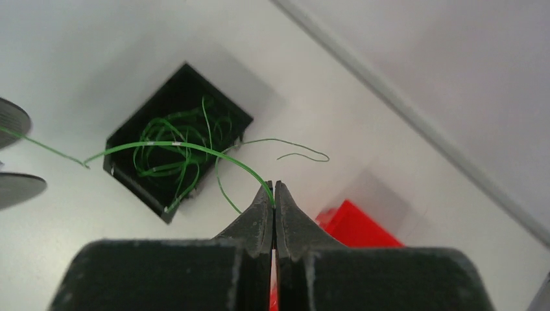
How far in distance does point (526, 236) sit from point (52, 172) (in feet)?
2.491

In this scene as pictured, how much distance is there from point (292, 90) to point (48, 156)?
0.381 metres

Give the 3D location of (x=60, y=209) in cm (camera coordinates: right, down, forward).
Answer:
(-30.9, 7.7, 39.5)

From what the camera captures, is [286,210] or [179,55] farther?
[179,55]

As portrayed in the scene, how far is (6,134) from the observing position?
264 millimetres

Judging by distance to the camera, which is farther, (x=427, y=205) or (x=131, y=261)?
(x=427, y=205)

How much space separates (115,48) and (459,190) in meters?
0.611

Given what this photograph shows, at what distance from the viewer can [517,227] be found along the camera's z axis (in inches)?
18.51

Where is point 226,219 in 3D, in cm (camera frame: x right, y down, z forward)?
(-7.6, 9.5, 41.8)

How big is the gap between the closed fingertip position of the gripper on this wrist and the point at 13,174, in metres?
0.210

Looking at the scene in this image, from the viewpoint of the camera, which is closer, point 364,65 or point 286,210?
point 286,210

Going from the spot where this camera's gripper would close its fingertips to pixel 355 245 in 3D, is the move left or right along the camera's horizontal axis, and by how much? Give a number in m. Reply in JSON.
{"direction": "right", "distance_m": 0.117}

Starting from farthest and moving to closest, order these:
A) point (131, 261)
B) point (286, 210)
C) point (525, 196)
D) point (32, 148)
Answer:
point (525, 196) > point (32, 148) > point (286, 210) > point (131, 261)

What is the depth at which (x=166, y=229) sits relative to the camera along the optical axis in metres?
0.406

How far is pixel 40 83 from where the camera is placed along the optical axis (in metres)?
0.419

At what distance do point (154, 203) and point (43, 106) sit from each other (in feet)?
0.774

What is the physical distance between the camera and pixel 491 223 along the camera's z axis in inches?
18.33

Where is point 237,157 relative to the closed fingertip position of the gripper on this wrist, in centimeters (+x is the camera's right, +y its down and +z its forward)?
(-6.0, -1.4, 28.5)

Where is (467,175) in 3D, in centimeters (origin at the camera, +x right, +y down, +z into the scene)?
(32.7, 3.5, 47.5)

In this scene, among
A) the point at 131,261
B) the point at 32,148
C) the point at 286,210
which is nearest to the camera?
the point at 131,261

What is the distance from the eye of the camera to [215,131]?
432 mm

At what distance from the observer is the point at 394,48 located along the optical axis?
1.359ft

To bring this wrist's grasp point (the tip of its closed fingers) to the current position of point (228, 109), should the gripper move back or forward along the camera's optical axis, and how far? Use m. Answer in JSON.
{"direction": "forward", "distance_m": 0.213}

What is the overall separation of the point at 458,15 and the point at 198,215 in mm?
416

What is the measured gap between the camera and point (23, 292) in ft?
1.227

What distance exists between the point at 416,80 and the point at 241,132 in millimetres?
283

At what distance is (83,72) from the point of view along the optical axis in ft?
1.406
